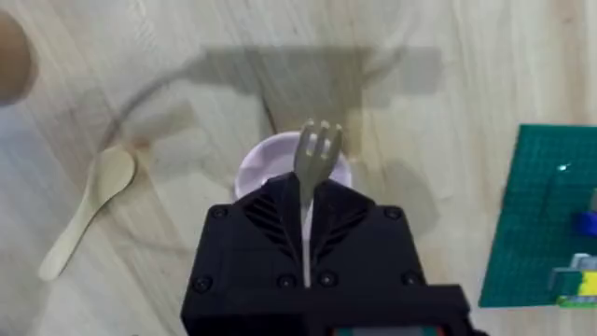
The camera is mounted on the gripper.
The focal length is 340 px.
The wooden fork @ (315, 152) is at a depth of 7.7 in.
From the camera's viewpoint, the closer of the spot at (92, 150) and the green mat @ (541, 215) is the spot at (92, 150).
The range from the camera to the spot at (448, 177) is 10.1 in.
Out of the spot at (532, 246) and the plate @ (264, 166), closest to the camera is the plate @ (264, 166).
The camera sees the spot at (37, 41) at a depth of 7.8 in.
Of the spot at (346, 274) and the spot at (145, 205), nearest the camera position is the spot at (346, 274).
